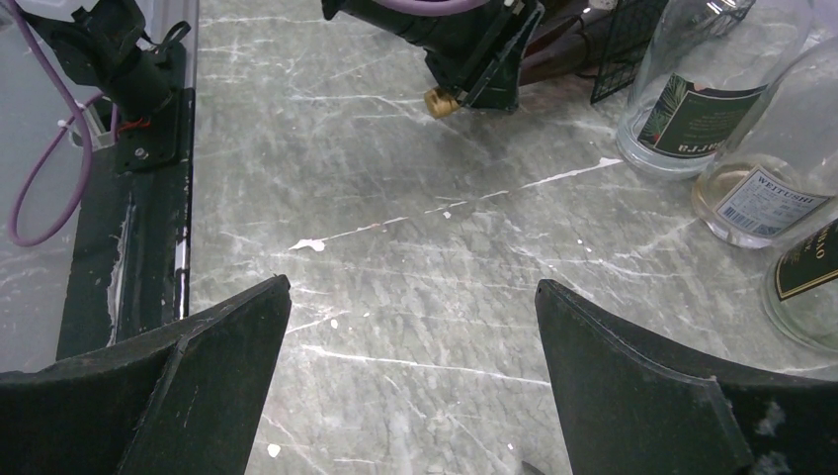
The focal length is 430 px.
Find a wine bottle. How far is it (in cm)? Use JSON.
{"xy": [725, 44], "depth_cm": 29.1}
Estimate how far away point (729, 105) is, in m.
0.31
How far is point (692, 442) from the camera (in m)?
0.06
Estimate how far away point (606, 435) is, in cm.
9.1
